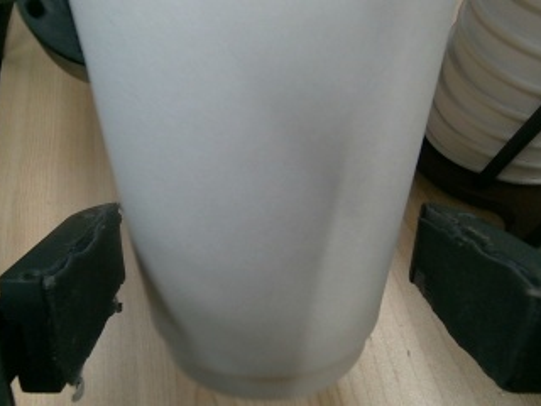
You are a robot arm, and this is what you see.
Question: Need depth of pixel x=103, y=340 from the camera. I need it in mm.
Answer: 177 millimetres

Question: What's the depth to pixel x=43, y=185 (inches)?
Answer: 8.9 inches

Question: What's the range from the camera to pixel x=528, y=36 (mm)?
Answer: 138 millimetres

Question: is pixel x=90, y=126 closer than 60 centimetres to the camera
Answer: Yes

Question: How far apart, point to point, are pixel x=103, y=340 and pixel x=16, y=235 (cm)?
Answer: 9.1 centimetres

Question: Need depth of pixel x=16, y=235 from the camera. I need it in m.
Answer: 0.208 metres

